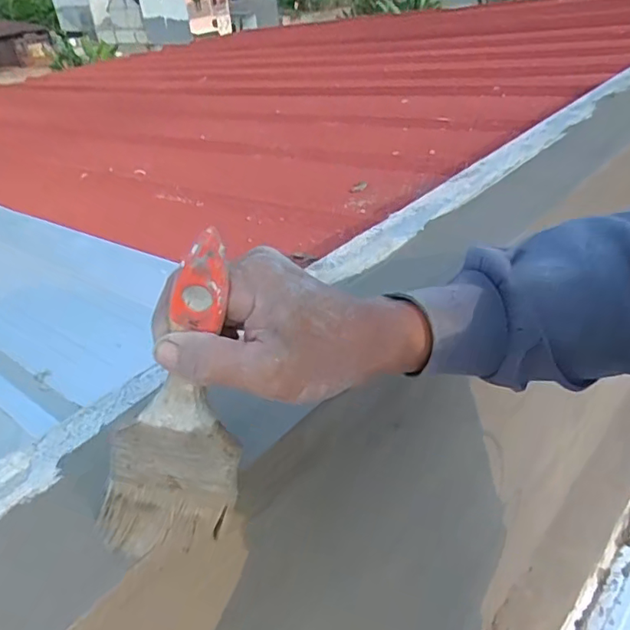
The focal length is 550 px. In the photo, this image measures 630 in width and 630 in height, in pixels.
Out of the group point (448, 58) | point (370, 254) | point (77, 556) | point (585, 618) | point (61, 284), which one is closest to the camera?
point (77, 556)

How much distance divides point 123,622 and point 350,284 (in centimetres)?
37.3

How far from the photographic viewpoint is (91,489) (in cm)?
37.5

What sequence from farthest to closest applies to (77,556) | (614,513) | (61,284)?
(614,513), (61,284), (77,556)

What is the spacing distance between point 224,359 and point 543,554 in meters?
1.204

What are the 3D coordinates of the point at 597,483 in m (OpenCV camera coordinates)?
(0.687, 0.411, 1.340)

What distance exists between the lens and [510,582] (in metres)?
1.135

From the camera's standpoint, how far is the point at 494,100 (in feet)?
4.668

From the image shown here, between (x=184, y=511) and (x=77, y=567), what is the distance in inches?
2.81

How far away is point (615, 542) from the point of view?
1.258 meters

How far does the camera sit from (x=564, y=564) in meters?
1.216

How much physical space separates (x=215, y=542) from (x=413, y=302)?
0.206m

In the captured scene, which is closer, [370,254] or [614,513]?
[370,254]

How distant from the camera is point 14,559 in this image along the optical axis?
13.35 inches

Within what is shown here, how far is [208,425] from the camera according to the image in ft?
0.983

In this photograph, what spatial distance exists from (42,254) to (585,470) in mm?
1296

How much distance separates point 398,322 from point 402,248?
0.337 m

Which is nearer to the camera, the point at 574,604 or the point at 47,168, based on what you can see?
the point at 574,604

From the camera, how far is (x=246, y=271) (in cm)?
26.5

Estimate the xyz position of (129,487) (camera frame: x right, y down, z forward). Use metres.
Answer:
(-0.110, 0.103, 0.327)

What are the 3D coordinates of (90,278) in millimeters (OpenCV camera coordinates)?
(-336, -54, 822)

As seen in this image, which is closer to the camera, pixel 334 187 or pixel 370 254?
pixel 370 254

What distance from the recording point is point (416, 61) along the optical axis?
84.83 inches
